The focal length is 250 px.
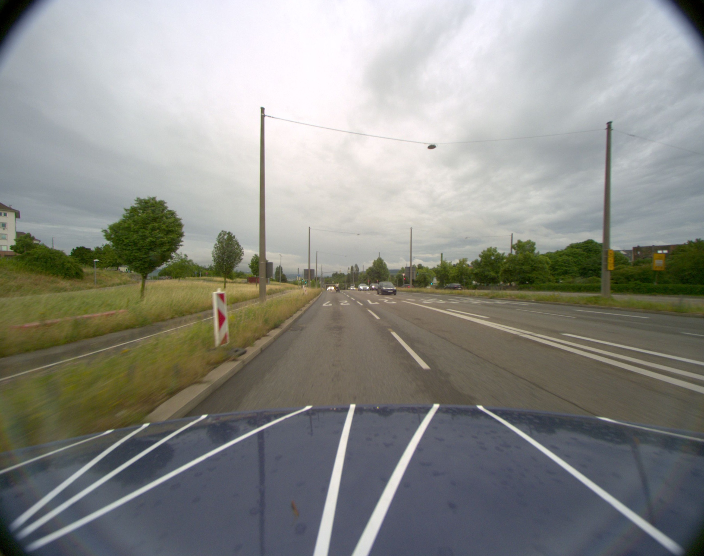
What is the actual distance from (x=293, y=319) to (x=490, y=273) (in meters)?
54.0

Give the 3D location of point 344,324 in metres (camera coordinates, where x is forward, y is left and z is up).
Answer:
(9.35, 0.35, -1.66)

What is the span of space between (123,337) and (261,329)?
6.53 metres

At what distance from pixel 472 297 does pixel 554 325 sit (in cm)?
1822

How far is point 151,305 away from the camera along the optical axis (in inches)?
524

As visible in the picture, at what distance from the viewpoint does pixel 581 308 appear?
16.0 metres

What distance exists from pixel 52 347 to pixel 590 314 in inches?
859

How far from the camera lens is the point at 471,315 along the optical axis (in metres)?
11.7

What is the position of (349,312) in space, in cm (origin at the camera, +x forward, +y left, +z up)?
(1307, 18, -169)

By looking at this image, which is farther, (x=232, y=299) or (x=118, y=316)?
(x=232, y=299)

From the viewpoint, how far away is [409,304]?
17544 millimetres

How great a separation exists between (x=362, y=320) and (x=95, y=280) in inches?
2012

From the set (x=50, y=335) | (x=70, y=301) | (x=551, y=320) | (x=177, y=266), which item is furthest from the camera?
(x=177, y=266)

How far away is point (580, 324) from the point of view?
9259mm

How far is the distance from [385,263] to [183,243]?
59645mm

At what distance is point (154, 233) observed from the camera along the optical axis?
15415 mm

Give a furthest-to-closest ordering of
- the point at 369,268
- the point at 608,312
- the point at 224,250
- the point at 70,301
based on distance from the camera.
1. the point at 369,268
2. the point at 224,250
3. the point at 70,301
4. the point at 608,312

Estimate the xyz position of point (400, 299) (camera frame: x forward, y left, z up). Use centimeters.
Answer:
(2224, -422, -172)

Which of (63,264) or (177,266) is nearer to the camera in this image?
(63,264)

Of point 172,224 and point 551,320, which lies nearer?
point 551,320

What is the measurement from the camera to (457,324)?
29.7 feet

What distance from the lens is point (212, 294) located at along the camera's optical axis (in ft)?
68.0

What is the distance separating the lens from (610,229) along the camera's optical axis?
1609 centimetres
